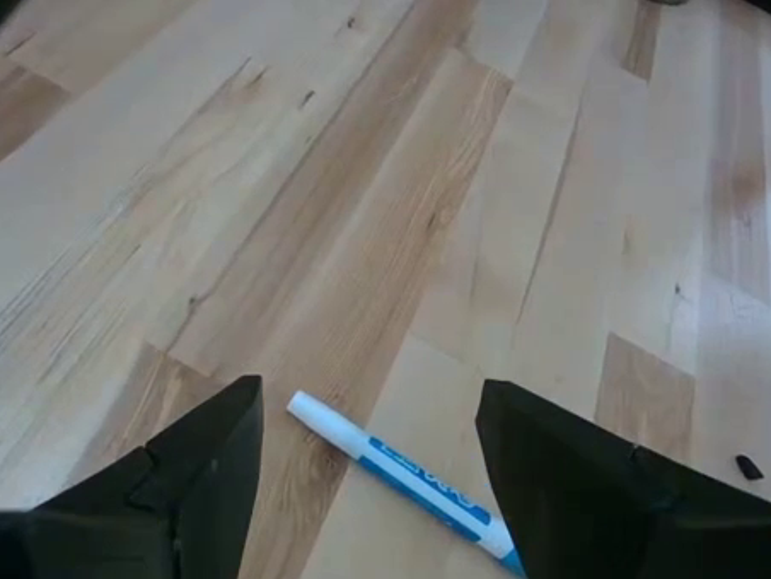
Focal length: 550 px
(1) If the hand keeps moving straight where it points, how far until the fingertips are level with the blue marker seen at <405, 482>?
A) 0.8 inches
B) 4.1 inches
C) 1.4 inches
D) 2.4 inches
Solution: D
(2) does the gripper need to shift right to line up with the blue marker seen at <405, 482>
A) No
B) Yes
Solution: B
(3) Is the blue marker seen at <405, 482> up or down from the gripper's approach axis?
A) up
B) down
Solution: B
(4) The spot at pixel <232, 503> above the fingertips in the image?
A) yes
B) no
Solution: B
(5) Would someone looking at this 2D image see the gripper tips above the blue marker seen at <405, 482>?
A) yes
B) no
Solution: A
